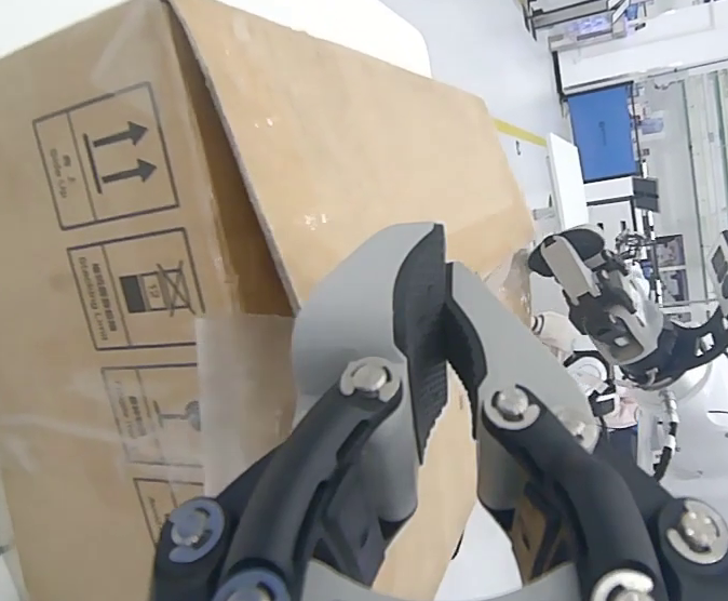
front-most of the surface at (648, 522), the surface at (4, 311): the surface at (648, 522)
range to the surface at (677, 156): 510.8 cm
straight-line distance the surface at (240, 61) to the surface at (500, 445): 12.2 cm
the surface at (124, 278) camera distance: 15.5 cm
